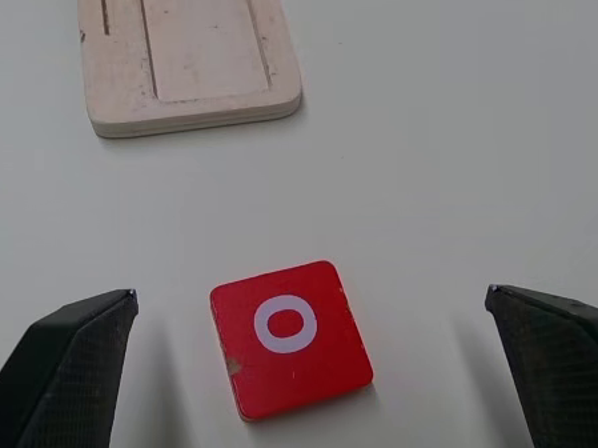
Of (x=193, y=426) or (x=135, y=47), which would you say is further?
(x=135, y=47)

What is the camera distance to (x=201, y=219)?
0.137 metres

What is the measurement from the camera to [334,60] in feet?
0.549

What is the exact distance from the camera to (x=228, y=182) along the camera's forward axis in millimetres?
143

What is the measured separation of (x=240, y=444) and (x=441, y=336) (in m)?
0.055

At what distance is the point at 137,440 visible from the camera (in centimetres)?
10.9

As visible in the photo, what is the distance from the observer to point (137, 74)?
149 millimetres

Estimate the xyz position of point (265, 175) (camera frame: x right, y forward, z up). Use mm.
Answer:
(-9, 146, 13)

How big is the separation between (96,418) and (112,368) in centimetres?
1.0

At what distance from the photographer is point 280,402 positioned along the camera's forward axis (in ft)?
0.352

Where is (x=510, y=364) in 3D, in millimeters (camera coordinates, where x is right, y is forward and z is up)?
(39, 99, -26)

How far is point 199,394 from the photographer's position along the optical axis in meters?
0.115

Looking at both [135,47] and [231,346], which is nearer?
[231,346]

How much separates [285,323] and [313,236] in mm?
30

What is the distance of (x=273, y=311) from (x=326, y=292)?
1.3cm

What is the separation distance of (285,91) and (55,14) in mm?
78

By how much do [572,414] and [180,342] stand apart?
0.262 ft

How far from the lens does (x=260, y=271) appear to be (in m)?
0.131

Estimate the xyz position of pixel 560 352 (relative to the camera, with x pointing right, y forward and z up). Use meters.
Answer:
(0.040, 0.082, -0.020)

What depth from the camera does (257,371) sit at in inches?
4.30

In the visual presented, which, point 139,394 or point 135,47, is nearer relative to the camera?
point 139,394
